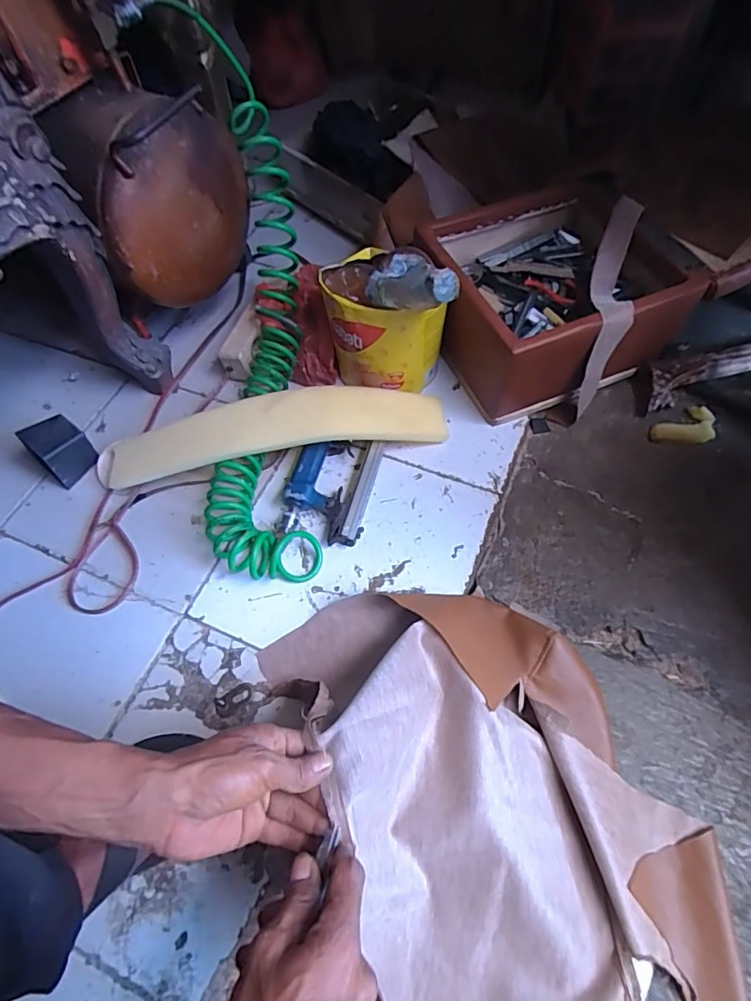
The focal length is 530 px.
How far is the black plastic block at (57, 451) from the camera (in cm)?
71.7
